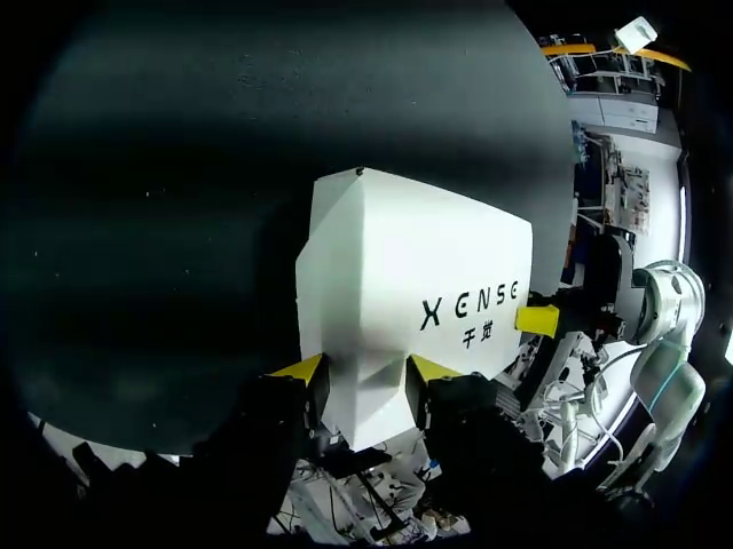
The distance between the lens and the surface at (376,440) is 114 mm.
The distance between the lens and the surface at (553,249) is 382 mm.
The distance between the lens and the surface at (556,164) is 325 mm.
The distance between the lens and the surface at (332,353) is 108 mm.
The distance between the lens and the surface at (466,267) is 129 mm.
The distance between the lens and the surface at (446,89) is 149 mm.
The depth of the surface at (435,208) is 111 mm.
